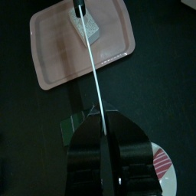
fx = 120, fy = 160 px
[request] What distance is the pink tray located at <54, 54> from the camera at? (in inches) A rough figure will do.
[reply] 9 in
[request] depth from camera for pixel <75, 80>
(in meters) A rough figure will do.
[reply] 0.23 m
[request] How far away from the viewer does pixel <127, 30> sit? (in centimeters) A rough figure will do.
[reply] 23 cm
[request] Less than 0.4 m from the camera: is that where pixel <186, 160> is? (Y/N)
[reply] Y
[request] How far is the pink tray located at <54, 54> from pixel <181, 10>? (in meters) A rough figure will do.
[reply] 0.26 m
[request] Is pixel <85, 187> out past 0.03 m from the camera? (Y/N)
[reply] Y
